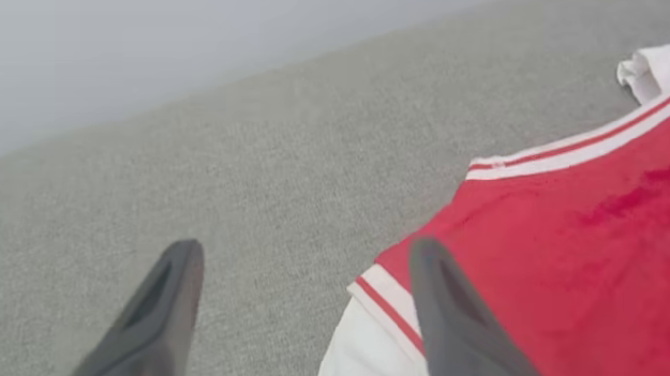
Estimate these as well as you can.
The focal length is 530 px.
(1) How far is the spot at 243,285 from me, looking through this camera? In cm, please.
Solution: around 25.1 cm
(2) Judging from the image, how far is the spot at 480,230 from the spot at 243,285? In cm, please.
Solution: around 11.5 cm
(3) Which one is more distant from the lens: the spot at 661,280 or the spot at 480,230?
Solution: the spot at 480,230
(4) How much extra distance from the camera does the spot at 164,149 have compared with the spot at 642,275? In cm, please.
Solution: around 15.2 cm
